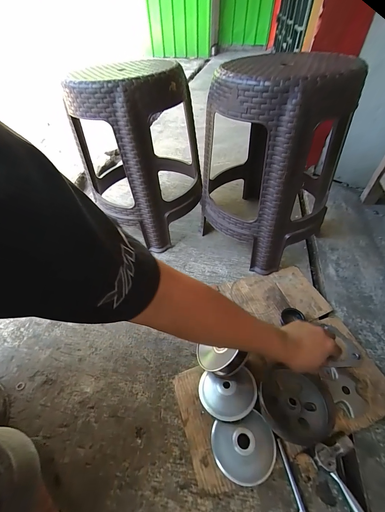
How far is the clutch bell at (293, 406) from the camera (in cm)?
44.0
